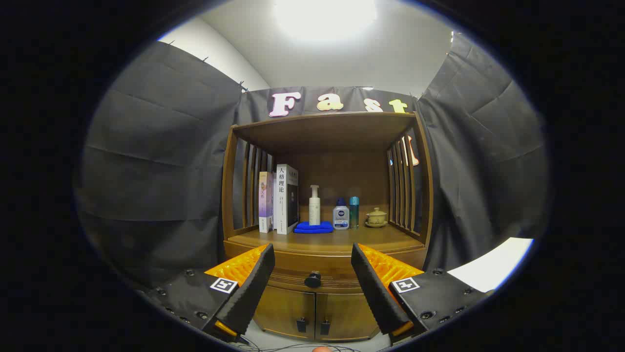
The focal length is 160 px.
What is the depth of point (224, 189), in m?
0.394
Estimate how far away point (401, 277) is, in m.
0.076
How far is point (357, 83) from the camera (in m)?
2.169
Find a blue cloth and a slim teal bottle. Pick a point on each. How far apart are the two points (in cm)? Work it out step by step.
Blue cloth: pixel (302, 229), depth ≈ 52.5 cm
Slim teal bottle: pixel (354, 202), depth ≈ 57.5 cm
Gap across the image ≈ 21.2 cm
Depth gap = 57.5 - 52.5 = 5.0 cm
Straight-line distance = sqrt(gap across the image^2 + depth gap^2) = sqrt(21.2^2 + 5.0^2) = 21.8 cm
